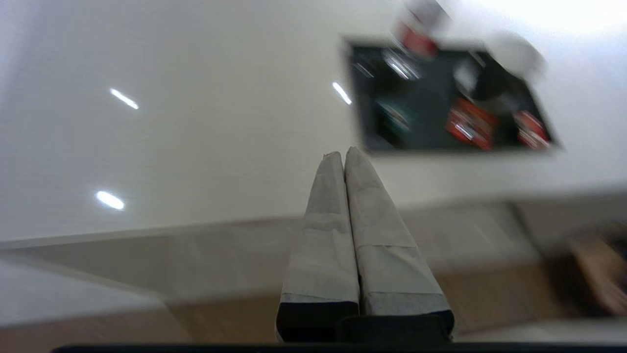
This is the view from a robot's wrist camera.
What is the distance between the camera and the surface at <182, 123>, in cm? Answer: The depth is 50.6 centimetres.
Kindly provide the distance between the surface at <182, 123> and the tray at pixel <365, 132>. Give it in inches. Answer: Around 11.6 inches.
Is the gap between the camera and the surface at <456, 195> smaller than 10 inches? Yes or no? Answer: No
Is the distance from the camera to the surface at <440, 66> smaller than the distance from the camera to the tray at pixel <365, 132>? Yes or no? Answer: No
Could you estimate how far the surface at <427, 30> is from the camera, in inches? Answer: 19.9 inches from the camera.
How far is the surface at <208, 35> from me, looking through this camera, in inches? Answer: 23.3 inches from the camera.
